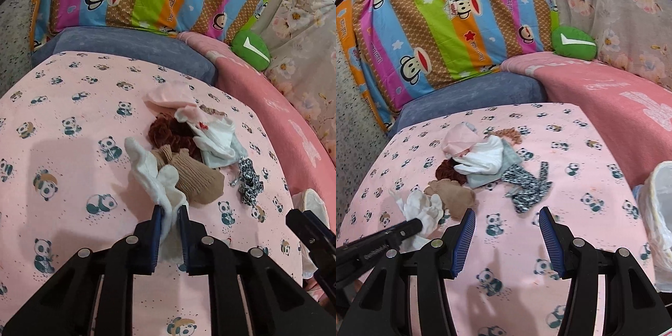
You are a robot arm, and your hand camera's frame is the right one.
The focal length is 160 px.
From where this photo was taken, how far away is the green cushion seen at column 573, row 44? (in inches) about 31.5in
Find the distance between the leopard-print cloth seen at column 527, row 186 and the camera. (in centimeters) about 21.9cm
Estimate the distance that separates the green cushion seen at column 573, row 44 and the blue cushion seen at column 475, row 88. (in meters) about 0.795m
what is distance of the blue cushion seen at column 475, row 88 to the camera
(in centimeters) about 71.9cm
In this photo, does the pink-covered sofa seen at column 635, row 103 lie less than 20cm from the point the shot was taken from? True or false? false
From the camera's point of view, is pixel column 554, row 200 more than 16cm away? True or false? true
